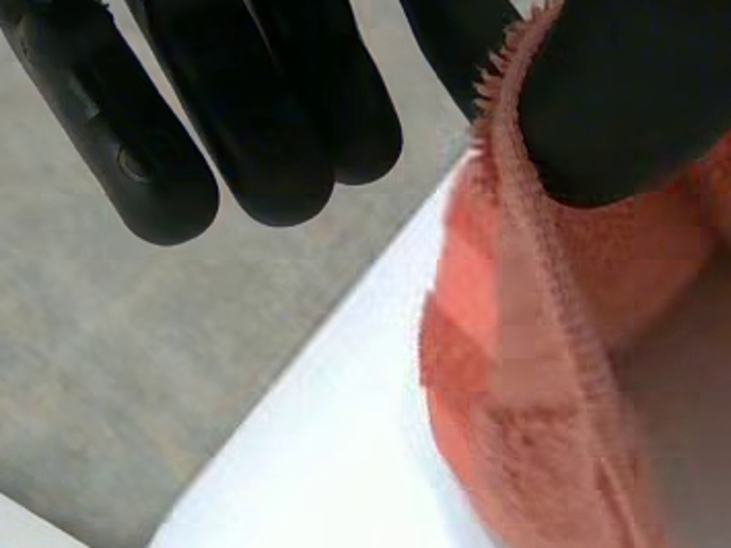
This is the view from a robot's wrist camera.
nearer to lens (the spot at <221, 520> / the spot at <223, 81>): spot at <223, 81>
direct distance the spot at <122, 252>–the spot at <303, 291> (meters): 0.121
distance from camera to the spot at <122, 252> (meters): 0.515
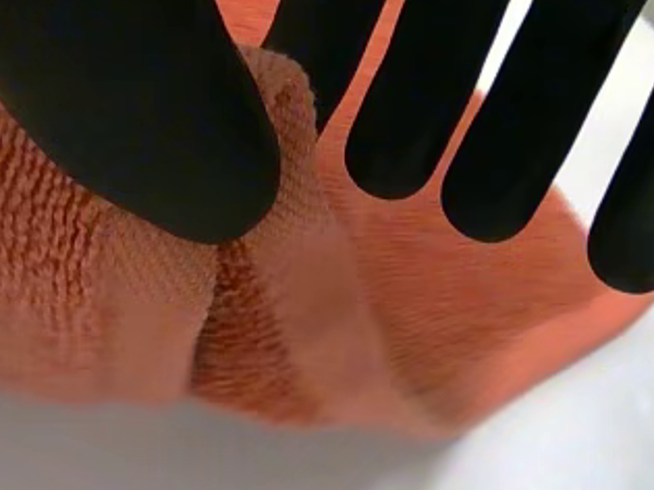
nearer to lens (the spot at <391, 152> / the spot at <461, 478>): spot at <391, 152>
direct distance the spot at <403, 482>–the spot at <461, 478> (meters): 0.017
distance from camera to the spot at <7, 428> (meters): 0.151
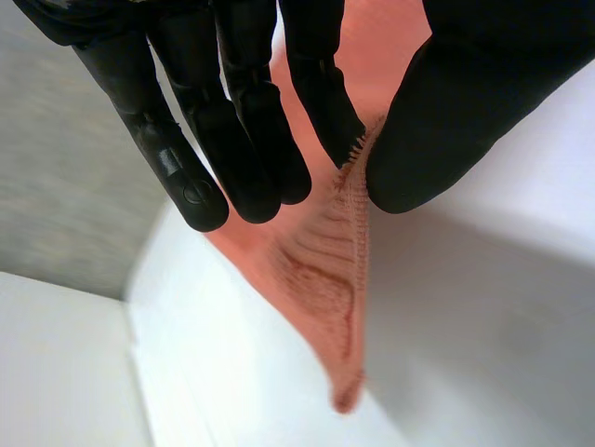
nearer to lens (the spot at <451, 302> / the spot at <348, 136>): spot at <348, 136>
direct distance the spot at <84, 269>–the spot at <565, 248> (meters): 0.632
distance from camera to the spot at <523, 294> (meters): 0.160
